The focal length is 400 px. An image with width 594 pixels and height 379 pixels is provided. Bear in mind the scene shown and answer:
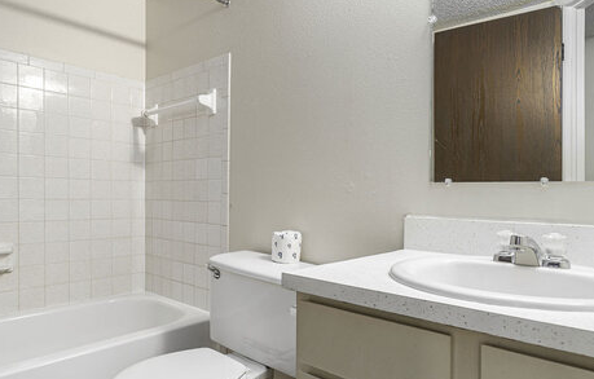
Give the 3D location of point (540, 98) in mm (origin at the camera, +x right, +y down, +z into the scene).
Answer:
(665, -245, 1081)

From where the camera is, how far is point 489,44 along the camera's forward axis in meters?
1.19

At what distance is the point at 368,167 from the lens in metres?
1.44

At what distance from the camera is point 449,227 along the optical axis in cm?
118

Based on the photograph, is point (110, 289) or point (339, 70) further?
point (110, 289)

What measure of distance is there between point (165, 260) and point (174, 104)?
2.97 ft

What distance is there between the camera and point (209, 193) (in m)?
2.09

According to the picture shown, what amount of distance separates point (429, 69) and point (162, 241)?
179 centimetres

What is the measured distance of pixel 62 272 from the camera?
7.18 feet

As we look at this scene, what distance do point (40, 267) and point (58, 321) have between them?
300mm

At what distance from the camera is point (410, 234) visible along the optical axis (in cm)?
127

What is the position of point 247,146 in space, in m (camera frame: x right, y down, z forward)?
(-0.23, -0.20, 1.89)

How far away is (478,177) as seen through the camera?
1184 millimetres

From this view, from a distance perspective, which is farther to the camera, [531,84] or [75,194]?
[75,194]

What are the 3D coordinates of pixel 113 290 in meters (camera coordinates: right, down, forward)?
(-1.09, 0.61, 2.38)

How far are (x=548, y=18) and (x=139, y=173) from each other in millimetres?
2246

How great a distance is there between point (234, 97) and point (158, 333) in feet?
3.79

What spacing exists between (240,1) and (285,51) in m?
0.43

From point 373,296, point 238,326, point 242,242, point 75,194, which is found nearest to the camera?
point 373,296

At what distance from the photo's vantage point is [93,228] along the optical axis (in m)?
2.32

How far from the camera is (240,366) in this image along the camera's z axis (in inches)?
53.4

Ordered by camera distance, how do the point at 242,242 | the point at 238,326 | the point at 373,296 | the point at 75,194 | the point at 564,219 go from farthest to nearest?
the point at 75,194
the point at 242,242
the point at 238,326
the point at 564,219
the point at 373,296
